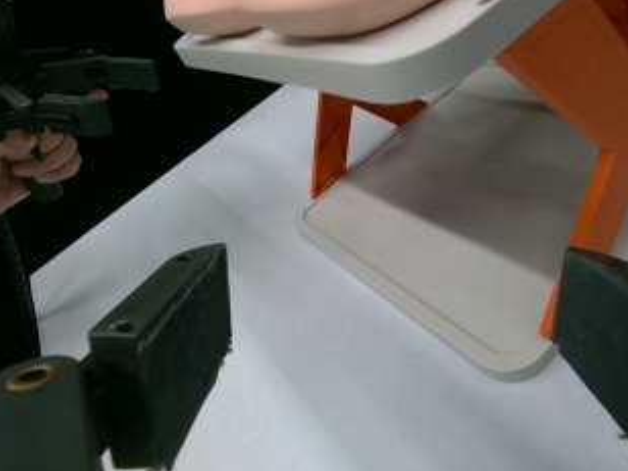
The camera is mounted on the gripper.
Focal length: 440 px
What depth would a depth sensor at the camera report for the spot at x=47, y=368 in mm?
65 mm
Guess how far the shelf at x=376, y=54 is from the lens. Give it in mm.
122 mm
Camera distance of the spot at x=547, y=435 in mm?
192 mm
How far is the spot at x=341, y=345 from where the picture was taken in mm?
284 mm
